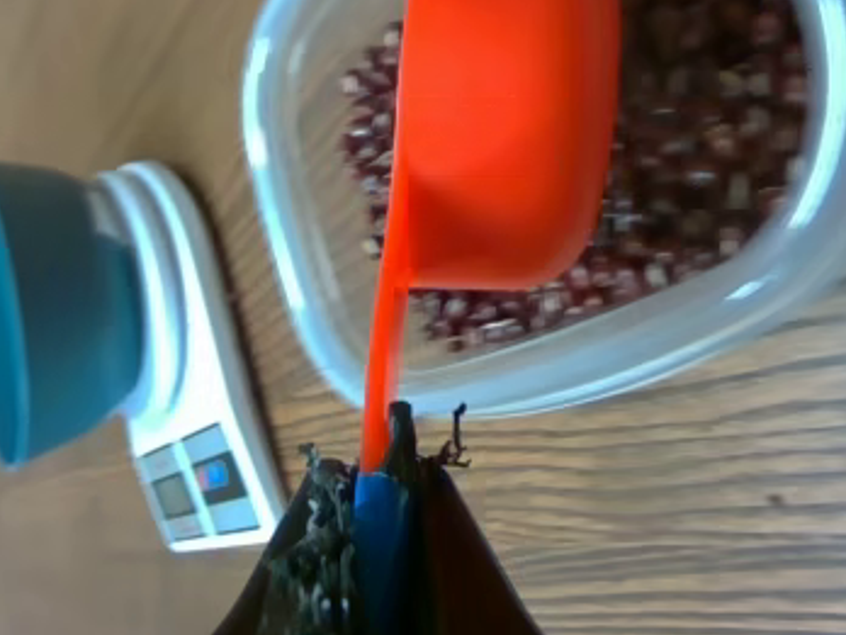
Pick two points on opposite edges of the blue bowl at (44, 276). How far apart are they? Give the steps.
Real span ≈ 13.6 cm
Edges: (26, 166), (71, 440)
Apparent span = √((71 − 26)² + (440 − 166)²) = 278 px
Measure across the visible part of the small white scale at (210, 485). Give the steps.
Real span ≈ 21.1 cm
Edges: (122, 166), (227, 546)
Apparent span = √((227 − 122)² + (546 − 166)²) = 394 px
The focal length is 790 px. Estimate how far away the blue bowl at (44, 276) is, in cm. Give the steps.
Distance = focal length × real span / apparent span = 790 × 13.6 / 278 = 38.6 cm
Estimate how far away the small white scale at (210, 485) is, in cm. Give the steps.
Distance = focal length × real span / apparent span = 790 × 21.1 / 394 = 42.3 cm
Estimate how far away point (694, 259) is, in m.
0.15
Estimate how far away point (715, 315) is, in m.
0.12
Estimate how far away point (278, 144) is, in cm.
22.0
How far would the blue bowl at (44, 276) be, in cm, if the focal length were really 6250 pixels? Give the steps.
Distance = focal length × real span / apparent span = 6250 × 13.6 / 278 = 305.8 cm
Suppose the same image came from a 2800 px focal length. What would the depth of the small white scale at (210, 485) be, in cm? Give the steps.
Distance = focal length × real span / apparent span = 2800 × 21.1 / 394 = 149.9 cm
